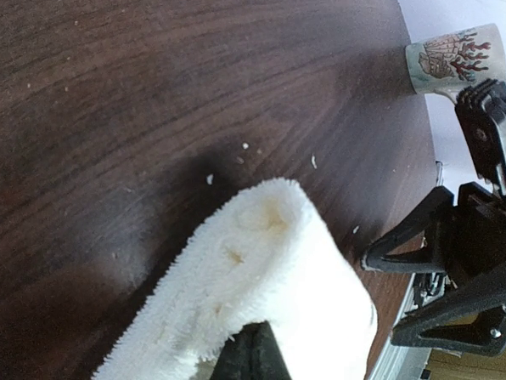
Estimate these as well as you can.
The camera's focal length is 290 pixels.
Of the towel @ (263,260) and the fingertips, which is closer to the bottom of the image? the fingertips
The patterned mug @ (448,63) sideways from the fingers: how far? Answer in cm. 25.1 to the right
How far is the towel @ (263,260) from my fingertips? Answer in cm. 3.7
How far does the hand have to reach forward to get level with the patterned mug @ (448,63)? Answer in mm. 257
